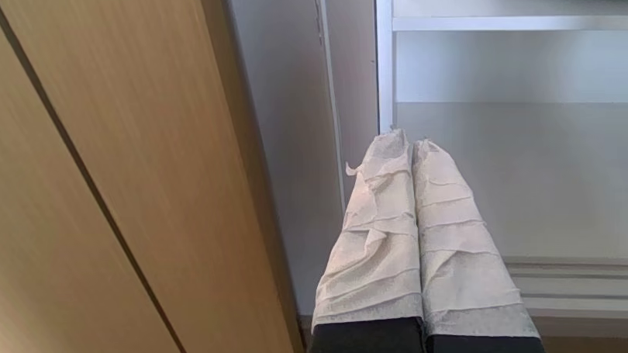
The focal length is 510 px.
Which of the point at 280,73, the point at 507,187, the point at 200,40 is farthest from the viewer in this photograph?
the point at 507,187

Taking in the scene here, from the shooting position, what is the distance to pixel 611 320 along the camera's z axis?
0.81 metres

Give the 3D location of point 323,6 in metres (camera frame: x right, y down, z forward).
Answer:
(0.011, -0.168, 0.499)

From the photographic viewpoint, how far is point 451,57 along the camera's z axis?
116.9cm

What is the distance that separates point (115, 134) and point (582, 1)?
0.56 metres

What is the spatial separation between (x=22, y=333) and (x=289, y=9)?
60.3 cm

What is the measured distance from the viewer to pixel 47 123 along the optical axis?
473 mm

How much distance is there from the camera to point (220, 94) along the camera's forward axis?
0.43m

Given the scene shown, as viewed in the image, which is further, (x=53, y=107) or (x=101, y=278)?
(x=101, y=278)

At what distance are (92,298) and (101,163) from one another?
0.827 ft

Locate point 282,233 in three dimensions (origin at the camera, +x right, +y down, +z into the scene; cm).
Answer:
(-4.2, 8.1, 72.0)

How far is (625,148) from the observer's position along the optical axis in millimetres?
1064

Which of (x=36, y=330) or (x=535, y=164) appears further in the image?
(x=535, y=164)

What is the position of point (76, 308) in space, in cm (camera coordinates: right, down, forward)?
(-31.0, 17.3, 69.2)

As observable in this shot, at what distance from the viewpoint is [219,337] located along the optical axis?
71.4cm

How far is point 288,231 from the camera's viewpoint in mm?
714

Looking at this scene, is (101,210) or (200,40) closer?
(200,40)

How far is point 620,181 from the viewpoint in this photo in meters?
0.99

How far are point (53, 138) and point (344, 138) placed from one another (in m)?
0.30

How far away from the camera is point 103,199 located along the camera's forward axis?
21.32 inches

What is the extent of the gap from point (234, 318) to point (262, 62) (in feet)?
1.12

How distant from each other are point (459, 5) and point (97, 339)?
2.227 feet

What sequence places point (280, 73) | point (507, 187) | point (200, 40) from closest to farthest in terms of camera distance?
point (200, 40) → point (280, 73) → point (507, 187)
